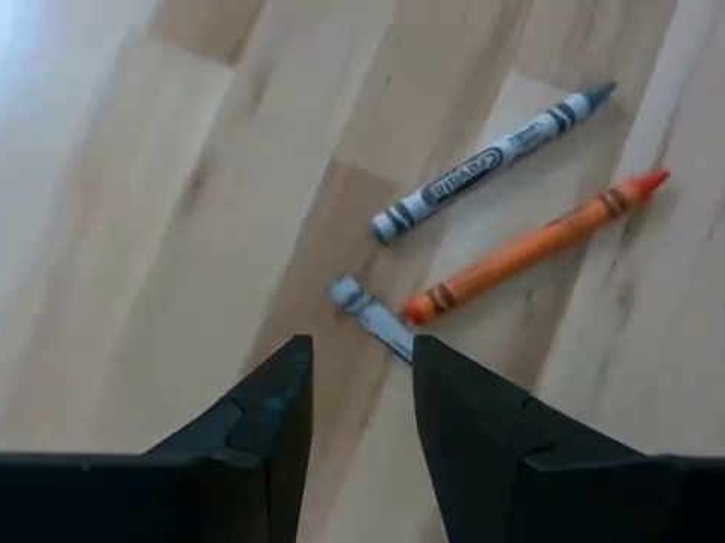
<question>How far should you strafe to line up with the orange crayon at x=535, y=246? Give it in centimeters.</question>
<answer>5.5 right</answer>
<question>Is it an upward or downward move in the gripper's image to point at the orange crayon at x=535, y=246?</question>
<answer>up</answer>
<question>Tell me whether the jaws would still fall short of the orange crayon at x=535, y=246 once pushed 2 cm along their axis. Answer yes or no.</question>
<answer>yes</answer>
<question>How far is it, along the gripper's heading, from the fingertips to the grey crayon at x=369, y=314? Give it in centimeters.</question>
<answer>4.3</answer>
<question>How far to the left or right of where the gripper is pointing is the grey crayon at x=369, y=314? Give it in centimeters.</question>
<answer>0.4 right</answer>
